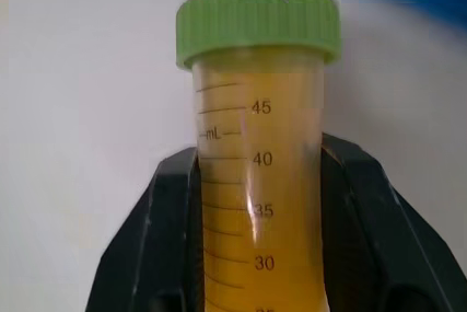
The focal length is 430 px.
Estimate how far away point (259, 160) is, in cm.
8.0
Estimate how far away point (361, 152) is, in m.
0.083
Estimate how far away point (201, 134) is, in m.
0.088
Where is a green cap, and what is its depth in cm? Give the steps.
Position in the image: (260, 13)
Opposite edges: (176, 27), (338, 19)
Size in pixels = √((338 − 176)² + (27 − 19)²) = 162 px
Real size ≈ 3.2 cm
Depth = focal length × real size ÷ size in pixels = 430 × 3.2 ÷ 162 = 8.5 cm
